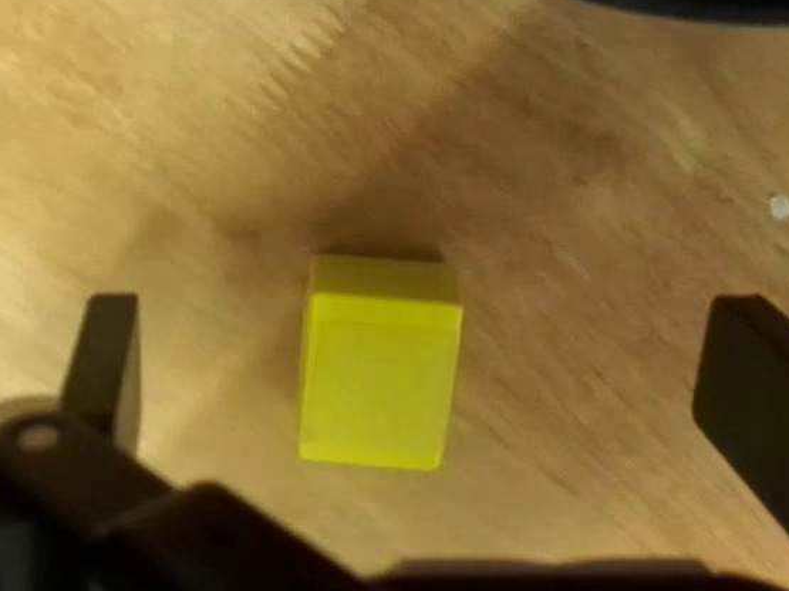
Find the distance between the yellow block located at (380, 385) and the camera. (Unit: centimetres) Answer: 19.5 cm
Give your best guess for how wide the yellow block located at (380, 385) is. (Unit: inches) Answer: 1.1 in
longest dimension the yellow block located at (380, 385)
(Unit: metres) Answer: 0.040 m
